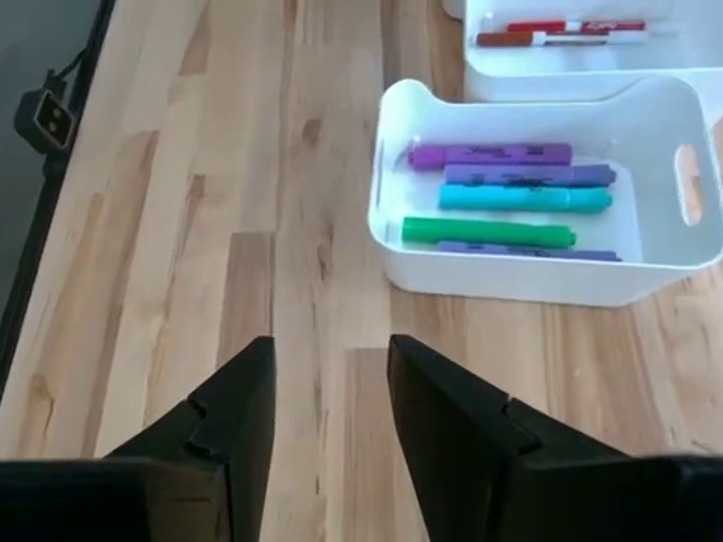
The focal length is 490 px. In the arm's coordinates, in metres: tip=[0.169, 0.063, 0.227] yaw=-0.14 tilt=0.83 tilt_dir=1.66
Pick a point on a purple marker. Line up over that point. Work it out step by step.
Purple marker: at (478, 175)
Going straight down, the gripper lands at: (395, 451)
Error right in the picture ≈ 0.080 m
Error up in the picture ≈ 0.194 m
Picture right, in the arm's axes = (cos(yaw), sin(yaw)) = (cos(-0.14), sin(-0.14)) = (0.990, -0.140)
Picture up, in the arm's axes = (-sin(yaw), cos(yaw)) = (0.140, 0.990)
Move = error right × picture right + error up × picture up = 0.080 × (0.990, -0.140) + 0.194 × (0.140, 0.990) = (0.106, 0.181) m
Goal = tip + move = (0.169, 0.063) + (0.106, 0.181) = (0.275, 0.244) m
Length of the move = √(0.106² + 0.181²) = 0.210 m
Lined up before moving (within 0.02 m)? 0.210 ≥ 0.02, so no
